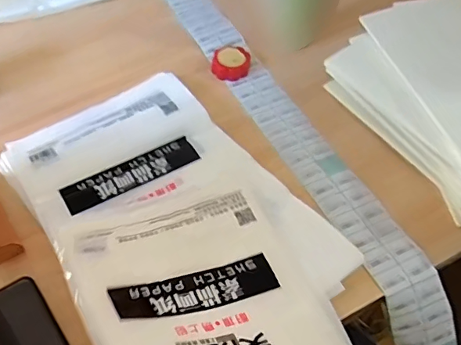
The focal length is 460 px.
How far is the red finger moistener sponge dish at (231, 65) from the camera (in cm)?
79.6
